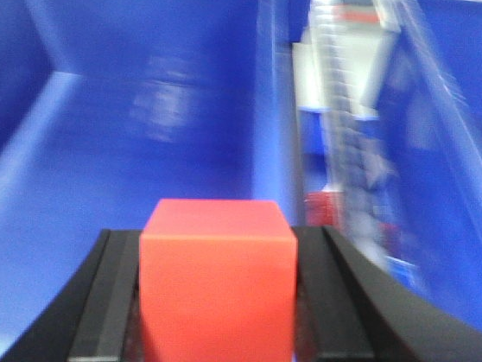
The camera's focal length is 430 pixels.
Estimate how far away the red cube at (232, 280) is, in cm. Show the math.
Real size ≈ 3.3 cm
Edge pixels: (139, 280), (295, 280)
Size in pixels = 295 - 139 = 156 px
Distance = focal length * real size / size in pixels = 430 * 3.3 / 156 = 9.1 cm
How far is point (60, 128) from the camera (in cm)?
56.2
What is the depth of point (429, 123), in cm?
40.9
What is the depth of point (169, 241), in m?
0.089
